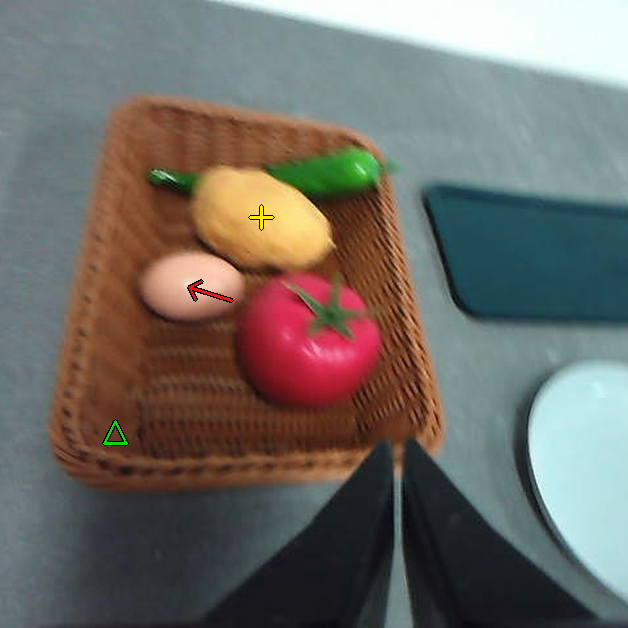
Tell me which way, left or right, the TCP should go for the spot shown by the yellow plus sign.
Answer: Left.
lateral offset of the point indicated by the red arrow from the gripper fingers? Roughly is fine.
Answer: Left 0.13 meters.
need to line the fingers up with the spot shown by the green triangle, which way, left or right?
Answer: Left.
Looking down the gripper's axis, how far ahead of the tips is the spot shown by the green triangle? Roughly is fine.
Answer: About 0.17 meters.
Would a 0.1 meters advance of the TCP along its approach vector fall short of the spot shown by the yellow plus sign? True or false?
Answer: True.
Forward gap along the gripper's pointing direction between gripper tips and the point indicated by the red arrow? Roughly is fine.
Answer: About 0.24 meters.
